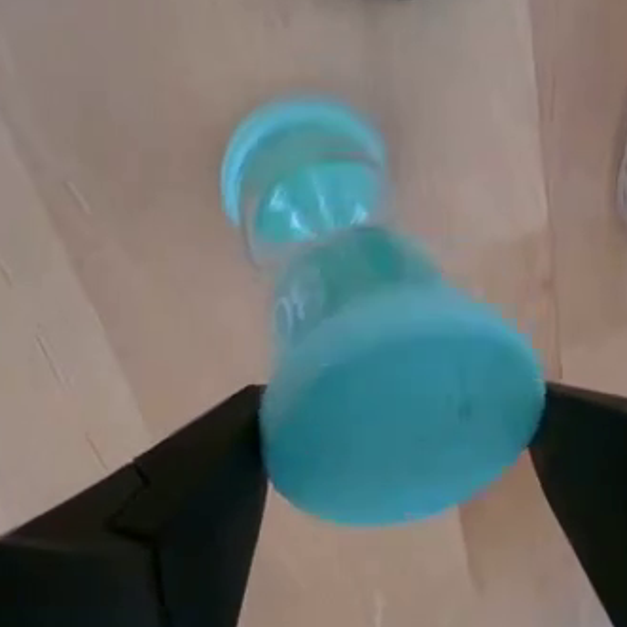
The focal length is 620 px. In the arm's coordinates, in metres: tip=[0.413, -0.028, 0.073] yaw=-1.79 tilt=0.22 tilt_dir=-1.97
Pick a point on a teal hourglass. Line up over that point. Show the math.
Teal hourglass: at (360, 340)
Where the gripper would land: (409, 416)
Error right in the image ≈ -0.012 m
Error up in the image ≈ 0.023 m
Image right, in the arm's axes = (cos(yaw), sin(yaw)) = (cos(-1.79), sin(-1.79)) = (-0.217, -0.976)
Image up, in the arm's axes = (-sin(yaw), cos(yaw)) = (0.976, -0.217)
Move = error right × image right + error up × image up = -0.012 × (-0.217, -0.976) + 0.023 × (0.976, -0.217) = (0.025, 0.007) m
New position = tip + move = (0.413, -0.028) + (0.025, 0.007) = (0.438, -0.021) m
Length of the move = √(0.025² + 0.007²) = 0.026 m
Already lined up (within 0.02 m)? 0.026 ≥ 0.02, so no
